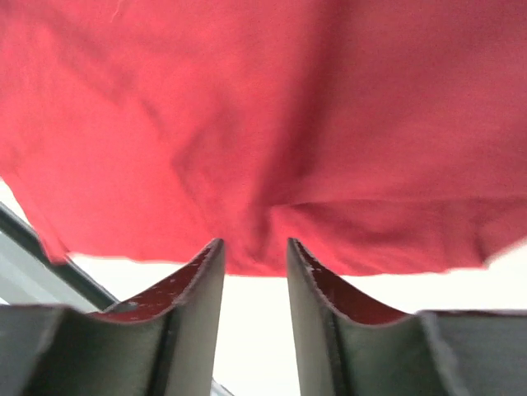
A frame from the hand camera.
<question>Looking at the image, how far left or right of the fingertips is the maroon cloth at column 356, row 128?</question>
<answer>5.1 cm right</answer>
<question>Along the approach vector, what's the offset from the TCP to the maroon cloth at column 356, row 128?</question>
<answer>approx. 5.2 cm</answer>
